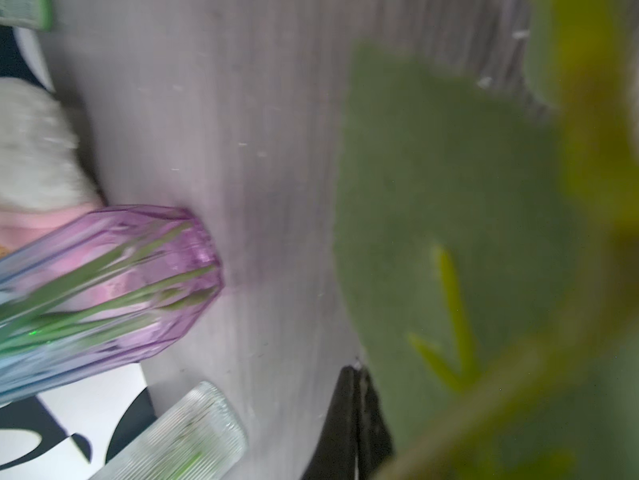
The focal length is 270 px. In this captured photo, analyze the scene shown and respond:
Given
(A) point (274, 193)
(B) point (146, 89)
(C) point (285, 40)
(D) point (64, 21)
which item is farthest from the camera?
(D) point (64, 21)

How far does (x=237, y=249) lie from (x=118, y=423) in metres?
0.648

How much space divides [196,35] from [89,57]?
0.508ft

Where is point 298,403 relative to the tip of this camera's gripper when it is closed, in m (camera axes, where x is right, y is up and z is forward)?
(-0.025, -0.059, 0.098)

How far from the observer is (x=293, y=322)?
163mm

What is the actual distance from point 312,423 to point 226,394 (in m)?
0.138

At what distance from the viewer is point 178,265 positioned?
0.181 metres

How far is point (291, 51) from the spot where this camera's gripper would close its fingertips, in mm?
116

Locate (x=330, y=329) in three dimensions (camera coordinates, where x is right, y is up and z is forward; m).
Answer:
(0.007, -0.044, 0.142)

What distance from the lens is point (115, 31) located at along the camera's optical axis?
0.605ft

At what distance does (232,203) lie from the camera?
0.532ft

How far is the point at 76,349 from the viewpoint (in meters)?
0.161

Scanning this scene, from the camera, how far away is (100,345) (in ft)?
0.542

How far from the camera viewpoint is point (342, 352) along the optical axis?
14.2 cm

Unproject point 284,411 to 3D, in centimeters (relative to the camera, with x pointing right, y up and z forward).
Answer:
(-2.5, -12.3, 21.5)

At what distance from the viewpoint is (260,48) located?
0.109 metres

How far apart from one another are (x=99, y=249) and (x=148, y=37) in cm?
11.4

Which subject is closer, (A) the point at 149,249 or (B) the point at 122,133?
(A) the point at 149,249

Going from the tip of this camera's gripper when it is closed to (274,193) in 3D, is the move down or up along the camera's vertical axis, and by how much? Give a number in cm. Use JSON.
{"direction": "up", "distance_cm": 6.9}

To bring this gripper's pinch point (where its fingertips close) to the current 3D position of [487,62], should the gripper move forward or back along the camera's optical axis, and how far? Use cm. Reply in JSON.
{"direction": "back", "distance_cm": 3.4}

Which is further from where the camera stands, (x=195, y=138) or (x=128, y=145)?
(x=128, y=145)

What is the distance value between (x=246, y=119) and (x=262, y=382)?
18.6 cm

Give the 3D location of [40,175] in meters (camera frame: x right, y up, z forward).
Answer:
(-0.227, 0.050, 0.250)

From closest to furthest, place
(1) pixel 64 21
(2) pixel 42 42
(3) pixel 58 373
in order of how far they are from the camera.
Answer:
1. (3) pixel 58 373
2. (1) pixel 64 21
3. (2) pixel 42 42

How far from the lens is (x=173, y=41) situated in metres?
0.147

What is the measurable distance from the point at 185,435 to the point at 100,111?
11.28 inches

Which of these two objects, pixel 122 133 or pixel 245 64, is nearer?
pixel 245 64
